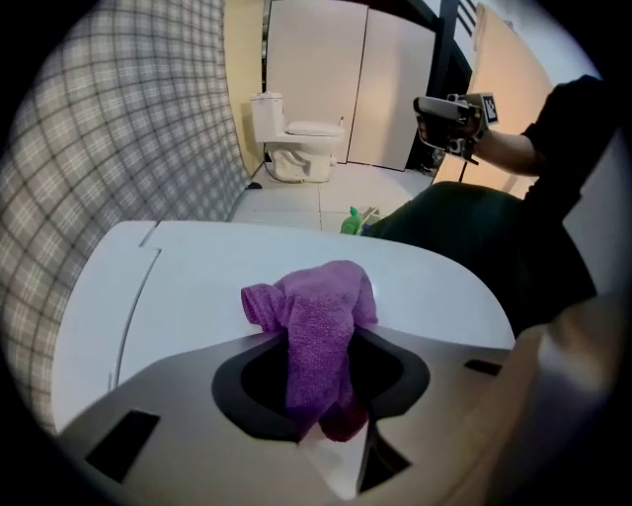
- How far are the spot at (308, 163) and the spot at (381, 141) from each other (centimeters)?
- 95.2 centimeters
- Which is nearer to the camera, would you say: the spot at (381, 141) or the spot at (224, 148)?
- the spot at (224, 148)
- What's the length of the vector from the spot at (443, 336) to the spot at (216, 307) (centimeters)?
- 21.5 centimeters
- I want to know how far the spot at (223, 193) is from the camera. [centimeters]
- 71.2 centimeters
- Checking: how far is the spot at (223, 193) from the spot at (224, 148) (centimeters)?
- 25.1 centimeters
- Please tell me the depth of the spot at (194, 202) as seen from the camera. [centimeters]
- 49.4 centimeters
